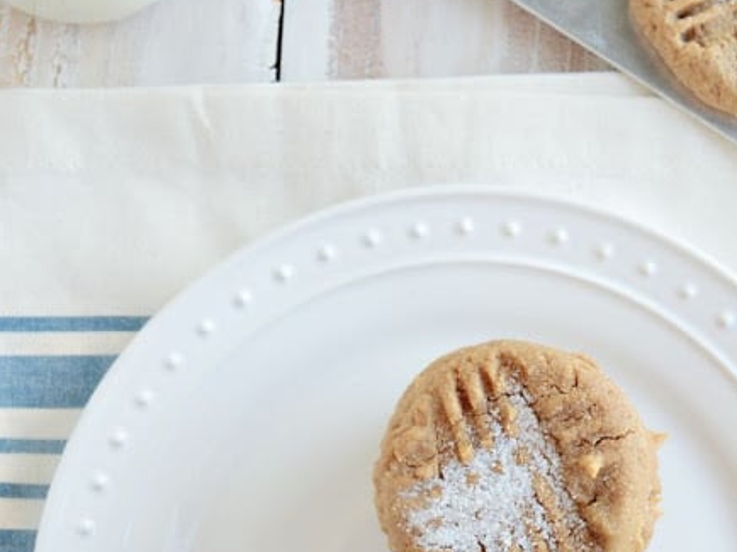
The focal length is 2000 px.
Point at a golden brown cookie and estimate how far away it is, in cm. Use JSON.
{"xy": [517, 479], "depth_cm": 49.2}
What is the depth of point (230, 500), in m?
0.540
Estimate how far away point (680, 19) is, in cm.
53.7
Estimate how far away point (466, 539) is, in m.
0.491
